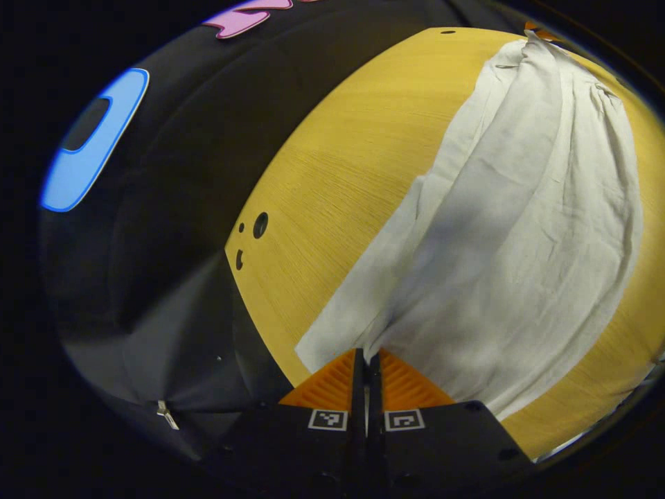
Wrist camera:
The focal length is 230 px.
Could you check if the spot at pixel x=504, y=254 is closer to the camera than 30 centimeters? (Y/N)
Y.

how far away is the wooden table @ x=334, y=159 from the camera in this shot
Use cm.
~30.7 centimeters.

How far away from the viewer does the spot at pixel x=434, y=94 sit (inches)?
~8.4 inches.

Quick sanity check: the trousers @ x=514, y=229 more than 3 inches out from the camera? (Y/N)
Y.

